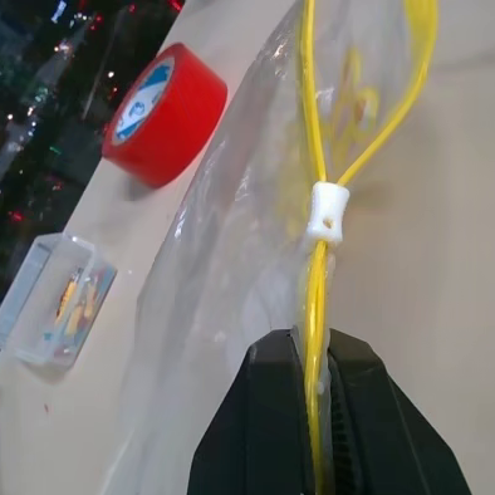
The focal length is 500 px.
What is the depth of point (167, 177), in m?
0.39
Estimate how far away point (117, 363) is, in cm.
32.0
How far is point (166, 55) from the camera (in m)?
0.39
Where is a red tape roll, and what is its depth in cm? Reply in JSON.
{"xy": [163, 122], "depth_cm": 36.2}
